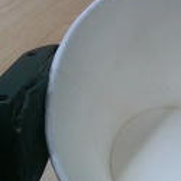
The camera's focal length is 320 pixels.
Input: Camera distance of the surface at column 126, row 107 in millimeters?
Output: 141
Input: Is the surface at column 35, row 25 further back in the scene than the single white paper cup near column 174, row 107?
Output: yes
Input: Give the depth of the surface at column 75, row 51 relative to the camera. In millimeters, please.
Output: 94
